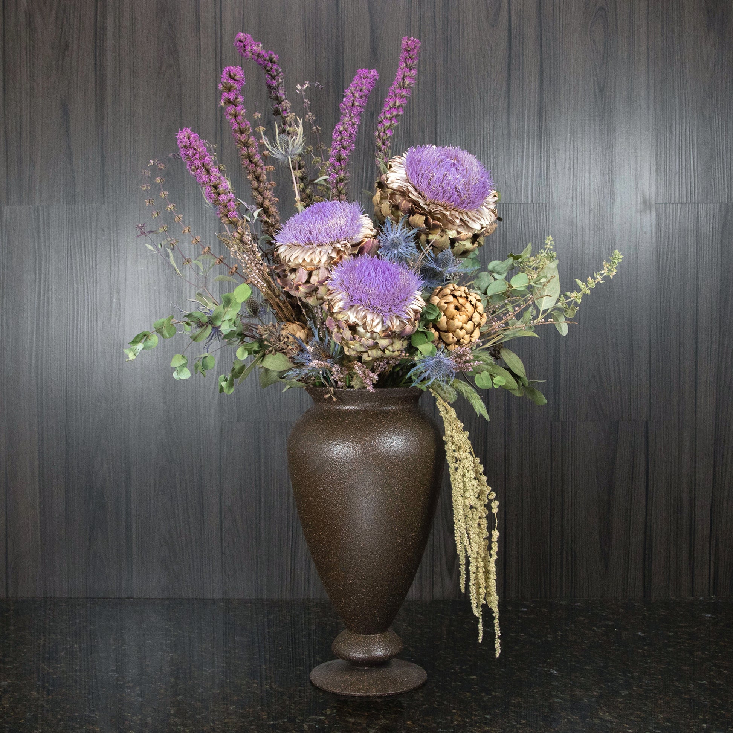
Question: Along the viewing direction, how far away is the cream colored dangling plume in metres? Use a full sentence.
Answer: The distance from the camera to the cream colored dangling plume is 1.27 m.

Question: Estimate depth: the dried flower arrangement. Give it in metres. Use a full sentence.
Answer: The distance from the camera to the dried flower arrangement comes out to 1.23 m.

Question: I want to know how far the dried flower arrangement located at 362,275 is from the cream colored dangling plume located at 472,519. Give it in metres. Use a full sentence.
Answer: The dried flower arrangement located at 362,275 and the cream colored dangling plume located at 472,519 sit about 0.30 m from each other.

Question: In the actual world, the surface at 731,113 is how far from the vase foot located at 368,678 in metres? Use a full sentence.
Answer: The distance separating the surface at 731,113 and the vase foot located at 368,678 is roughly 1.03 m.

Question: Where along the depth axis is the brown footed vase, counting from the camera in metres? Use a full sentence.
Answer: From the lens, the brown footed vase is about 1.30 m away.

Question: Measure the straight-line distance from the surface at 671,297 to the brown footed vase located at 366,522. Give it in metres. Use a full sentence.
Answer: Between the surface at 671,297 and the brown footed vase located at 366,522, the distance is 0.72 m.

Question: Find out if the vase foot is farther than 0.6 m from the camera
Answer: Yes

